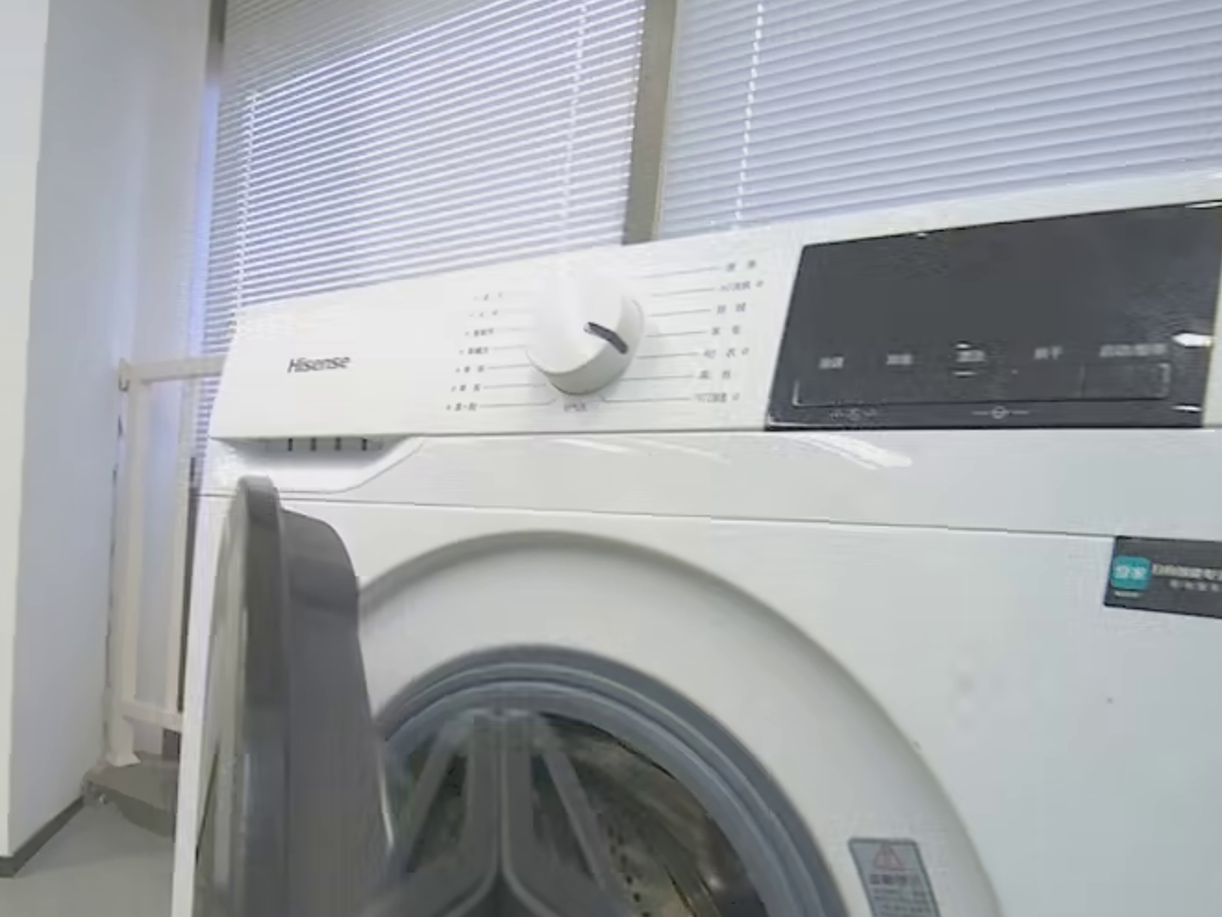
With axes x right, y down, z forward, give the vector in m that goes from the camera to the knob. -> (0.050, -0.125, 0.417)
